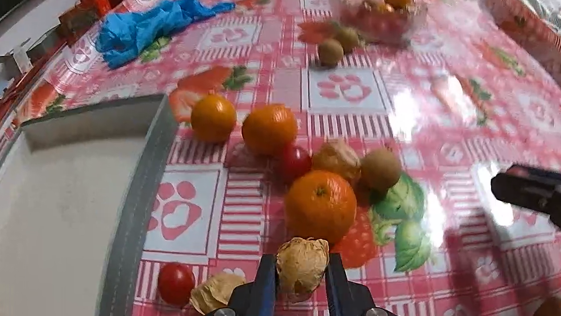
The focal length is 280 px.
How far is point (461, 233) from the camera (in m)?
0.16
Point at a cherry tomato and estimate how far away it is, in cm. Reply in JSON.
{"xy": [176, 282], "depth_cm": 12.9}
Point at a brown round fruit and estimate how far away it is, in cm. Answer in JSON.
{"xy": [380, 169], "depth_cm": 16.2}
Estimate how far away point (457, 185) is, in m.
0.18
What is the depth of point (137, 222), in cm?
14.4
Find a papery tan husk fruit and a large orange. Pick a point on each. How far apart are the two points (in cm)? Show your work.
Papery tan husk fruit: at (302, 264), depth ≈ 10.8 cm
Large orange: at (322, 207), depth ≈ 13.6 cm
Offset across the image ≈ 2.3 cm
Depth offset = 13.6 - 10.8 = 2.8 cm
Total distance = sqrt(offset across the image^2 + depth offset^2) = sqrt(2.3^2 + 2.8^2) = 3.6 cm
